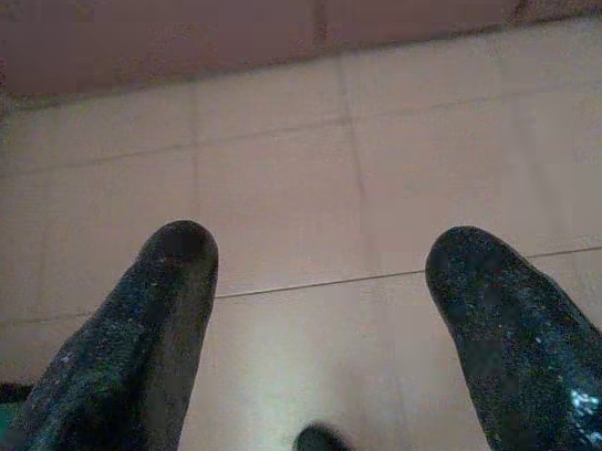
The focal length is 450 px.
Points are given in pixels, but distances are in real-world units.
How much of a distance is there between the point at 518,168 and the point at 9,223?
914 mm

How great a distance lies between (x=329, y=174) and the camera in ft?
2.517

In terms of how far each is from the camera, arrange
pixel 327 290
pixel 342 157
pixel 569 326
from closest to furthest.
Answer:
1. pixel 569 326
2. pixel 327 290
3. pixel 342 157

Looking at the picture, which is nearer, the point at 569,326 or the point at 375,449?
the point at 569,326

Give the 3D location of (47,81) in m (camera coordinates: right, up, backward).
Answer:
(-0.501, 0.285, -0.858)

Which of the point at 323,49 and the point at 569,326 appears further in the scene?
the point at 323,49

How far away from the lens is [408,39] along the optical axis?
2.808 ft

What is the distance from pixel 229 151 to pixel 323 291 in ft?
1.008

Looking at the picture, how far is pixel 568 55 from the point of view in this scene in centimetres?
81.5

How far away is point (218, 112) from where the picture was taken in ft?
2.721

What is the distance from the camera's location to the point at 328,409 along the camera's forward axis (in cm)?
64.7

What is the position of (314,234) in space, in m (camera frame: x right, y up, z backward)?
(0.022, -0.014, -0.728)

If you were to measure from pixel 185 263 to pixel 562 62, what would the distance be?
937mm

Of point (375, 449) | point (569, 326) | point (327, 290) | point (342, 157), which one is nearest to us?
point (569, 326)

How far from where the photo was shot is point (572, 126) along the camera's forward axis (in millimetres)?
772

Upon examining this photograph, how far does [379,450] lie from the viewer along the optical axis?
619 millimetres

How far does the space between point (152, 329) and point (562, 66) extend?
0.948 metres

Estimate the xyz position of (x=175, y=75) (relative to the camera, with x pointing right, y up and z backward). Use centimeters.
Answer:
(-24.7, 29.5, -86.1)

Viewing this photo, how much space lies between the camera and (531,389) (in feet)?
0.212

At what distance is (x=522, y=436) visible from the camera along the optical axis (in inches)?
2.64

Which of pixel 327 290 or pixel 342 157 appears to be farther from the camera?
pixel 342 157

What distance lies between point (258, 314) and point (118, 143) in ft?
1.407

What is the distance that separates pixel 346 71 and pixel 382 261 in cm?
37.2
